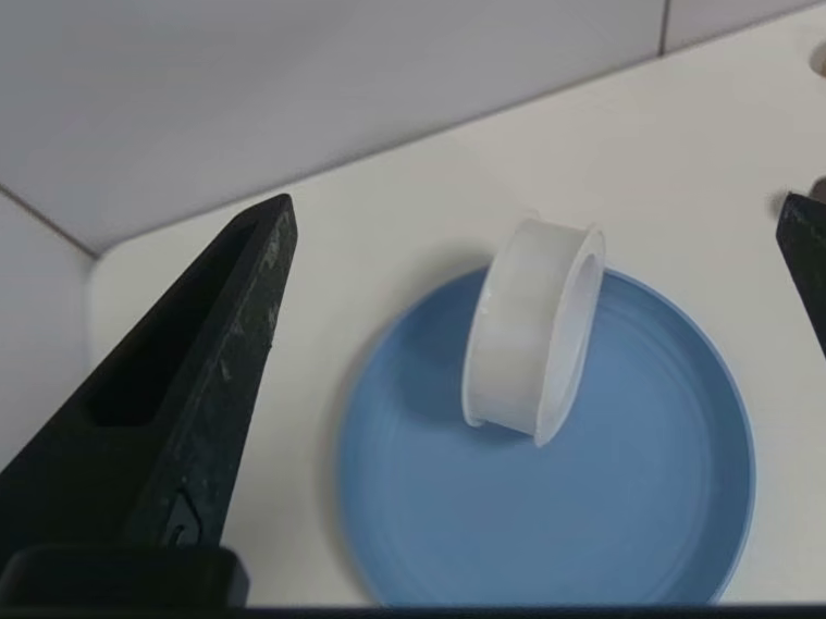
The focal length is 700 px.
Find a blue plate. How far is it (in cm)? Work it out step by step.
Location: (598, 519)
Opposite edges: (340, 437), (750, 437)
Apparent size = 750 - 340 = 410 px
Real size: about 19.7 cm
Distance = focal length * real size / apparent size = 700 * 19.7 / 410 = 33.6 cm
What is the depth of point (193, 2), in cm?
32.8
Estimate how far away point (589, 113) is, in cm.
46.3
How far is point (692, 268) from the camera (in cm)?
39.8
